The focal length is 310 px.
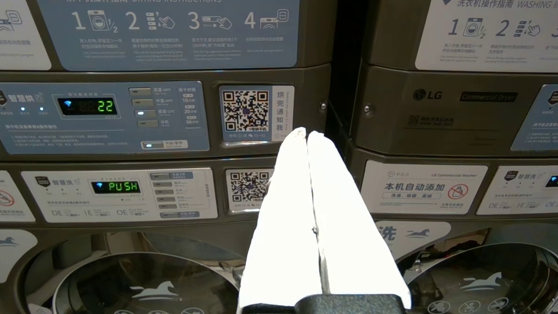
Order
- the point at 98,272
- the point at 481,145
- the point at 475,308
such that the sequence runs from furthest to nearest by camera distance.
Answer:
the point at 475,308
the point at 98,272
the point at 481,145

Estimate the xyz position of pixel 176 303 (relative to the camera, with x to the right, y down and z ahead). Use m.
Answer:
(-0.229, 0.327, 0.690)

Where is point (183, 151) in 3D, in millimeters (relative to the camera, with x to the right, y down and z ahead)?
(-138, -7, 452)

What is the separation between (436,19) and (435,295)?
619 millimetres

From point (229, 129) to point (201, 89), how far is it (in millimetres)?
71

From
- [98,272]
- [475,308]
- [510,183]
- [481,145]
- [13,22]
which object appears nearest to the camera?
[13,22]

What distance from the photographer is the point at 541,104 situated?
0.432 m

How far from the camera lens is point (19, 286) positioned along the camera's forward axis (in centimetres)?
62.2

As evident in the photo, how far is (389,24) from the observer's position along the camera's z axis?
38.9cm

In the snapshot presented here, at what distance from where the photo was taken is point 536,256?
65.2 centimetres

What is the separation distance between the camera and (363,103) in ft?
1.508

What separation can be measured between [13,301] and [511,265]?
1.063 m

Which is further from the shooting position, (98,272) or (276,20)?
(98,272)

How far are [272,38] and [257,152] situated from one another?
16.4cm

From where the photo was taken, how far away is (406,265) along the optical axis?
63.3 cm

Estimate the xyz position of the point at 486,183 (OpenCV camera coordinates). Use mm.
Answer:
(342, 44, 512)

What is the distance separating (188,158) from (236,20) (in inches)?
8.14

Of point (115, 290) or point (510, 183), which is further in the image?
point (115, 290)

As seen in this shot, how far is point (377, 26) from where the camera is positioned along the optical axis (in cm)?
39.9

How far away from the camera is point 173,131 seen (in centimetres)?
43.2

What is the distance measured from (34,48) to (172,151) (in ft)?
0.650

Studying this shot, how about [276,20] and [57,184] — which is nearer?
[276,20]

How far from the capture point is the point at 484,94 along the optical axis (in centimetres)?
42.2
